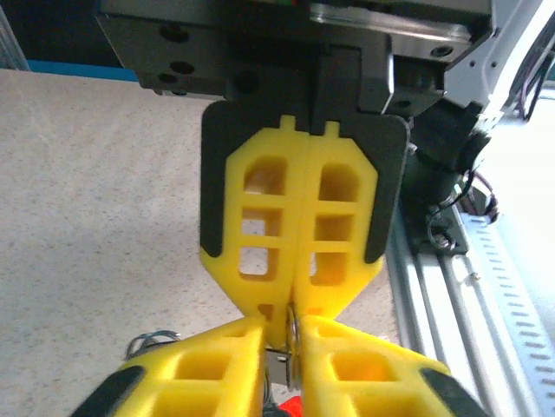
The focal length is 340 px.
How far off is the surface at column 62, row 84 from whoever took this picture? About 24.4in.
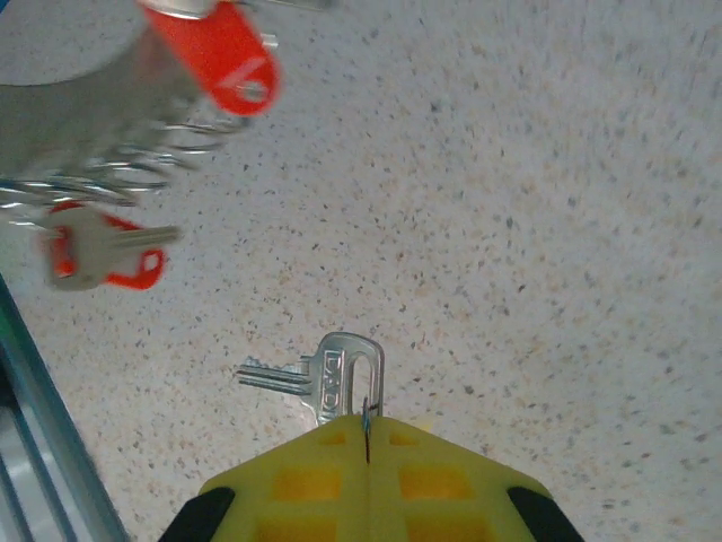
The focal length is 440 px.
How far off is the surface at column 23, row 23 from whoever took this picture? About 16.2in.
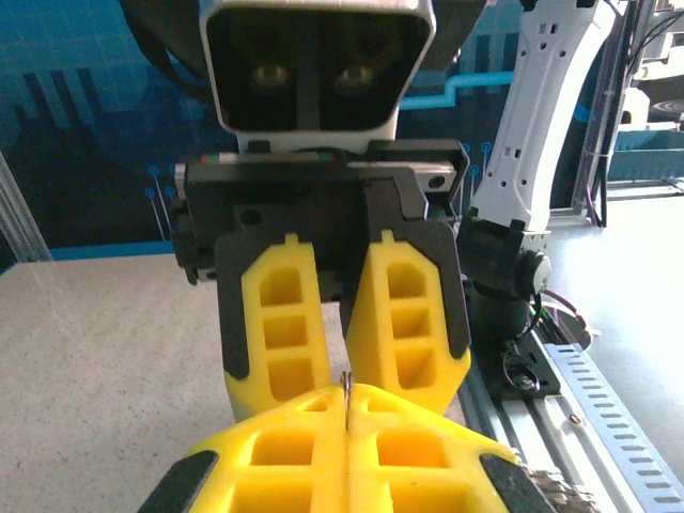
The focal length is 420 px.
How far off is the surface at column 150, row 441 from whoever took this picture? About 15.4in.
